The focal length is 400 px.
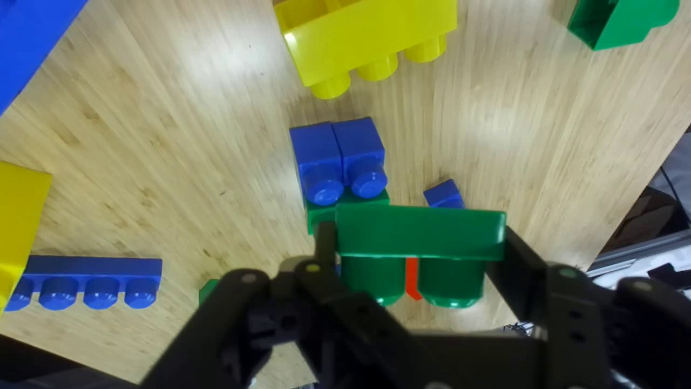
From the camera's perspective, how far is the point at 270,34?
23.6cm

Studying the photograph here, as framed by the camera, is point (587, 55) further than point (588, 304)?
Yes

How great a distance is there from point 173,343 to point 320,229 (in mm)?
72

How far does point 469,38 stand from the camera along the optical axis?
0.27 metres

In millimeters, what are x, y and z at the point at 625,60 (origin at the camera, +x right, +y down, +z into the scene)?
(227, -109, 321)

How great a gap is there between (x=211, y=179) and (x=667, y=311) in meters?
0.29

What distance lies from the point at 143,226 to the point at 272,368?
46.1 centimetres

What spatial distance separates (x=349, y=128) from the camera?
29.5 centimetres

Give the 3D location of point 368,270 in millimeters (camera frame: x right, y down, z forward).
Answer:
(9, 27, 144)

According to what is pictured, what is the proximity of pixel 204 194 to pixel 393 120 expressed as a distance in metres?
0.17

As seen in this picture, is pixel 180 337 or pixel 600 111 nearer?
pixel 180 337

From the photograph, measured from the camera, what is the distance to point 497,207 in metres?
0.45

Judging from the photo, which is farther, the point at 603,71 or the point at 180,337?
the point at 603,71

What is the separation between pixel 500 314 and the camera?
0.77 m

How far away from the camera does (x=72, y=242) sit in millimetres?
337

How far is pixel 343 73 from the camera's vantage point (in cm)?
24.0

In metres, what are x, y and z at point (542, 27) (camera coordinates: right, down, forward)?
(0.139, -0.118, 0.278)

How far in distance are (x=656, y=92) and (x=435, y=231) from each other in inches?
13.70

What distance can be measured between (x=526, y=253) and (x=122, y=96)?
0.24m

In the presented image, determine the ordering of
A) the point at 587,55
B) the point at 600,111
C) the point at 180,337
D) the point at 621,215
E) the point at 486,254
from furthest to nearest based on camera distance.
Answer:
the point at 621,215 > the point at 600,111 > the point at 587,55 > the point at 486,254 > the point at 180,337

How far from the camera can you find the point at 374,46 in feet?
0.73

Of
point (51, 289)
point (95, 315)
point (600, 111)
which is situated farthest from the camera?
point (95, 315)

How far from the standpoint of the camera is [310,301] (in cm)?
10.7
